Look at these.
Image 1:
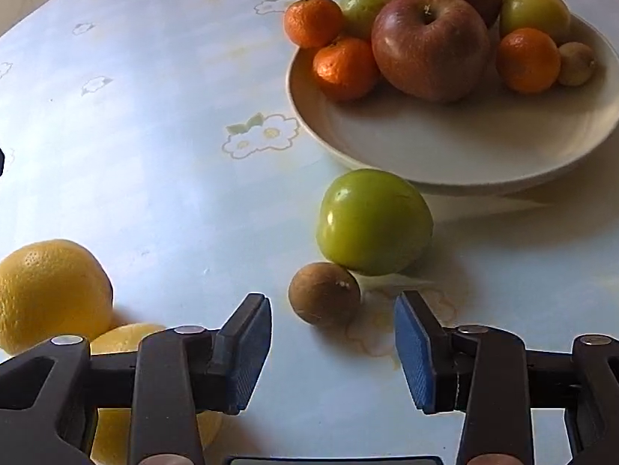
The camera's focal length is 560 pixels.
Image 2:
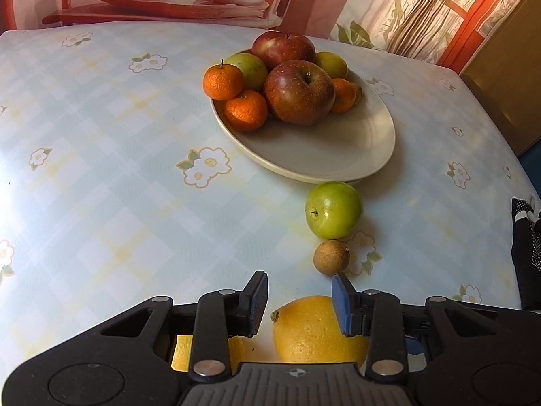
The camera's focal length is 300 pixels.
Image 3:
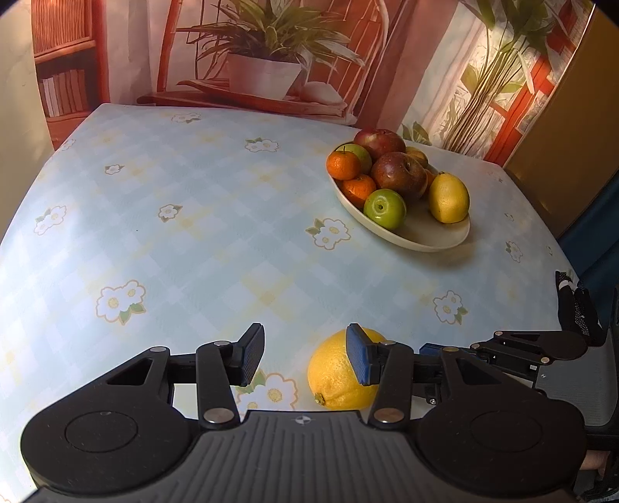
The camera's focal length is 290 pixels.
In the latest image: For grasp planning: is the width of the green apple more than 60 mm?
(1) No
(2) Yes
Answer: 1
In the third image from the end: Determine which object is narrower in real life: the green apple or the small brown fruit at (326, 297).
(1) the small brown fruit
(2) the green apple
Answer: 1
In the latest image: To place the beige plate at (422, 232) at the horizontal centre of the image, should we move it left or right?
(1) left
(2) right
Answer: 1
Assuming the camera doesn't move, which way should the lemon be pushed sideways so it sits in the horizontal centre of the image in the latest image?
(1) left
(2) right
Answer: 1
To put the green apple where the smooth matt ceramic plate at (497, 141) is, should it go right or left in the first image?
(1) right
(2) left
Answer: 1
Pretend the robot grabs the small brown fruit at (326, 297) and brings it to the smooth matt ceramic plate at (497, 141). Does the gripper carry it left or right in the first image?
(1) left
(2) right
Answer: 2
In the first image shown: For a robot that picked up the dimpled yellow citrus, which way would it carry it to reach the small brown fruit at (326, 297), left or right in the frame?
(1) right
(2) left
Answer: 1
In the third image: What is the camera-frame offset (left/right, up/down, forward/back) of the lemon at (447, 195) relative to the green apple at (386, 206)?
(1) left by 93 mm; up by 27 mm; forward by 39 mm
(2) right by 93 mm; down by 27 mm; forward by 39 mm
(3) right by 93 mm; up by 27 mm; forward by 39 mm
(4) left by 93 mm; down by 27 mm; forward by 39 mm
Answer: 3
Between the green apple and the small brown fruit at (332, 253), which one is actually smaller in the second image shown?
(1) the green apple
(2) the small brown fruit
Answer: 2
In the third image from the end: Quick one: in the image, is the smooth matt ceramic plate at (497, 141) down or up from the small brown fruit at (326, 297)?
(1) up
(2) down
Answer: 1
